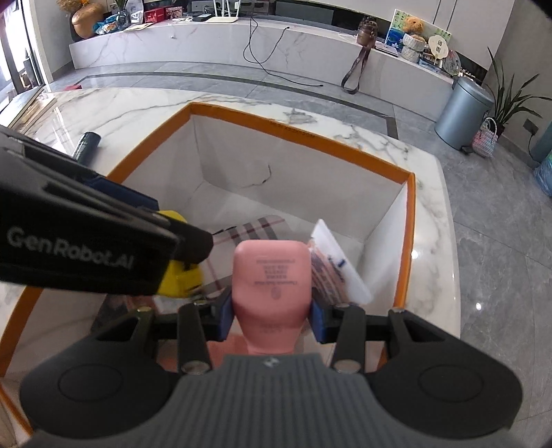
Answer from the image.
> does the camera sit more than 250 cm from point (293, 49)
no
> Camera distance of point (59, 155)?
9.2 cm
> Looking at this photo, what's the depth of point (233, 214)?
28.2 cm
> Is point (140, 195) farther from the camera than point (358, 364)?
yes
